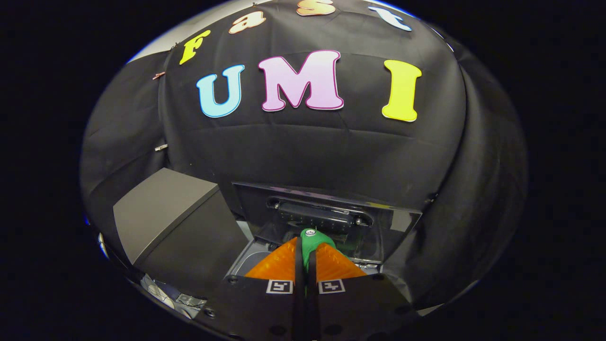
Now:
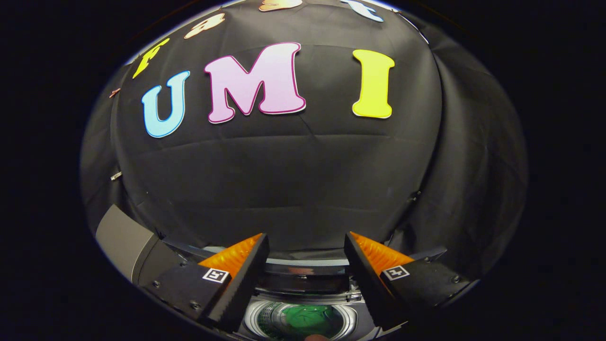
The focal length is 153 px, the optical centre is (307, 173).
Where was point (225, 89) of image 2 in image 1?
[278, 84]
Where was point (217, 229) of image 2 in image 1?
[252, 203]
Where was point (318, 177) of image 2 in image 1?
[349, 165]
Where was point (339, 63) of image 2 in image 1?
[373, 71]
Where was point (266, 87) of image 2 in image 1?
[312, 87]
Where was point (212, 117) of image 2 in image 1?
[265, 106]
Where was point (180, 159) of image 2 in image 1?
[231, 139]
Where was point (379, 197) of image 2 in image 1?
[399, 191]
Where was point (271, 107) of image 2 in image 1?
[316, 103]
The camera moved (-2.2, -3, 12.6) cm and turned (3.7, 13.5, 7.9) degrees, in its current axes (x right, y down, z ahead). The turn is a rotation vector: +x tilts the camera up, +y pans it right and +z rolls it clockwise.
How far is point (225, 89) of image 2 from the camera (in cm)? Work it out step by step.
Same point in image 1: (278, 84)
Lens distortion: too large to triangulate
Estimated depth: about 42.6 cm
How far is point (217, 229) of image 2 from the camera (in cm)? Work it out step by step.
Same point in image 1: (252, 203)
Lens distortion: too large to triangulate
Estimated depth: about 76.8 cm
